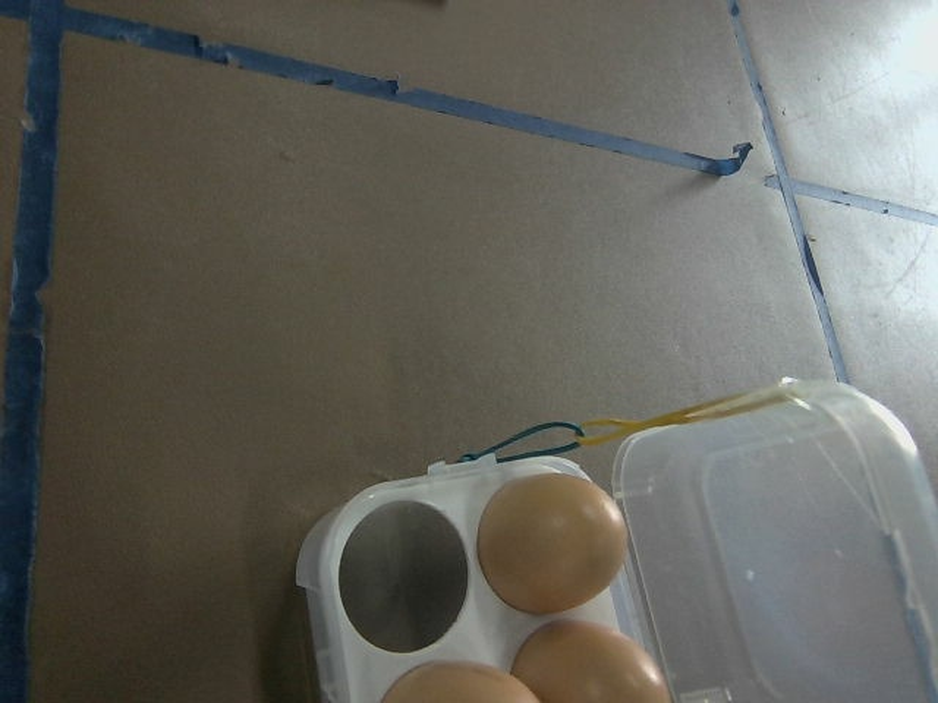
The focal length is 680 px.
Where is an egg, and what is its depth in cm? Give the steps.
Location: (553, 541)
Edge pixels: (477, 544), (626, 544)
Size in the image = 626 − 477 = 149 px
Physical size ≈ 4.6 cm
Distance from the camera = focal length × physical size / size in the image = 680 × 4.6 / 149 = 21.0 cm
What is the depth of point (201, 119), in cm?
24.7
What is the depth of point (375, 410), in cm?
24.6
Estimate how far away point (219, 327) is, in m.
0.23
